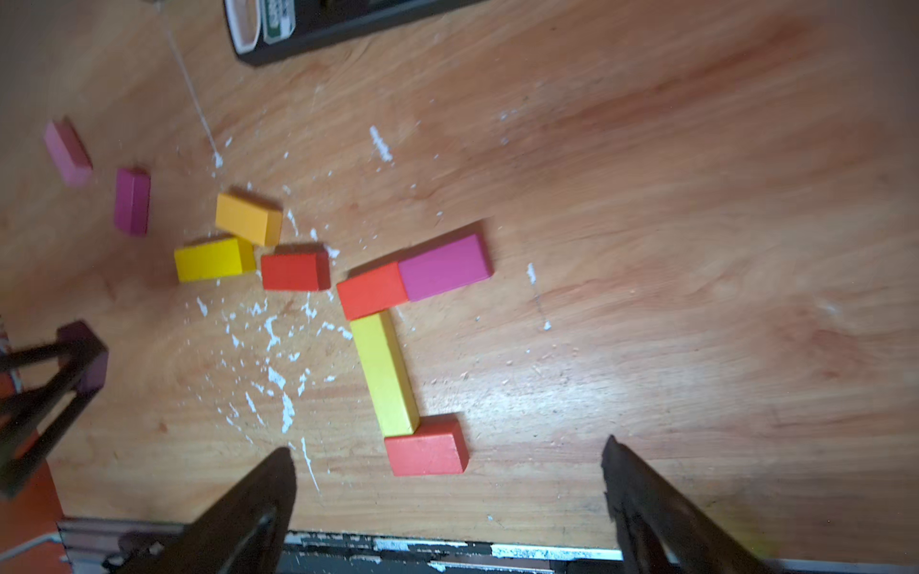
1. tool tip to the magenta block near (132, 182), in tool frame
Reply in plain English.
It needs 32.0 centimetres to the left, 2.6 centimetres up and 26.3 centimetres forward.
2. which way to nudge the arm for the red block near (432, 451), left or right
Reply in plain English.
I'm going with left.
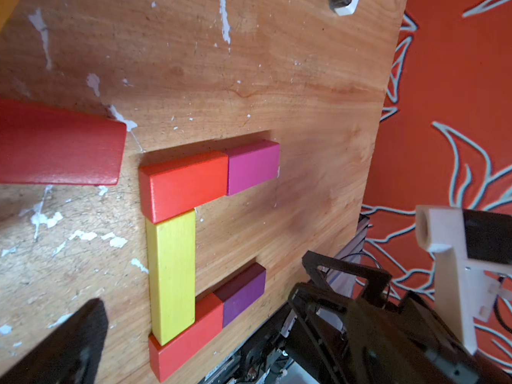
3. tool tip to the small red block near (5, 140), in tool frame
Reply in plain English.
It needs 7.9 centimetres to the left, 5.4 centimetres up and 2.4 centimetres forward.
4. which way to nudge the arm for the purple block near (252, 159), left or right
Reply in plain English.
I'm going with right.
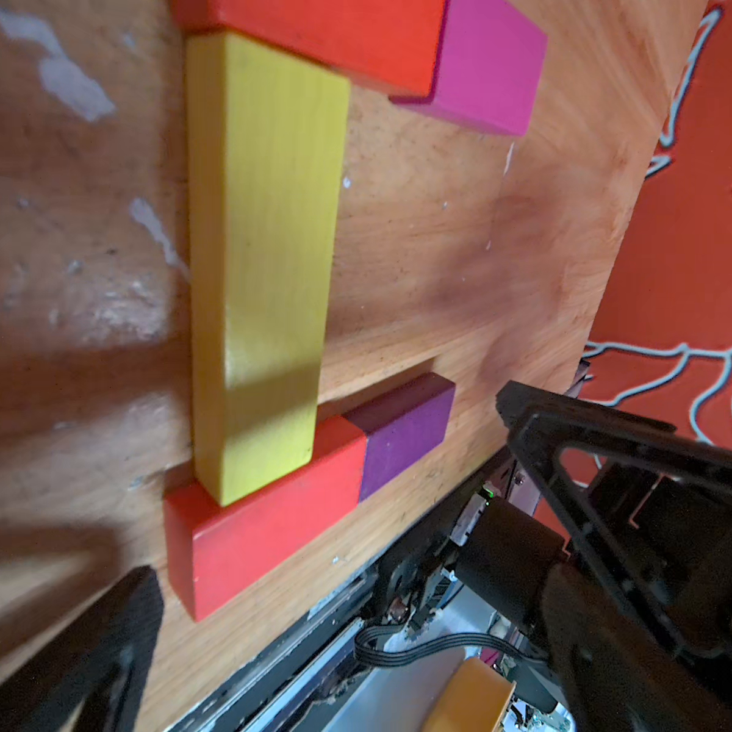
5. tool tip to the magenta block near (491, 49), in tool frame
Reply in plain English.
It needs 3.8 centimetres to the right, 10.7 centimetres up and 7.1 centimetres forward.
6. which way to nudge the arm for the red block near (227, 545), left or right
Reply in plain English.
I'm going with left.
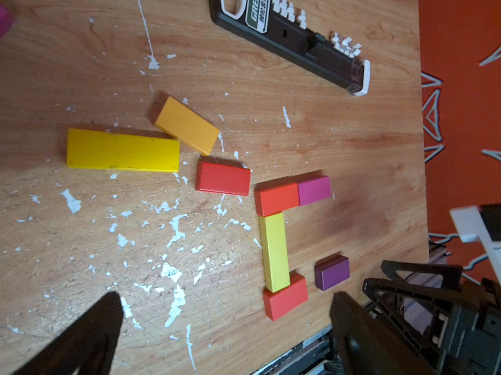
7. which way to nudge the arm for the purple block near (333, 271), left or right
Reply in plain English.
I'm going with right.
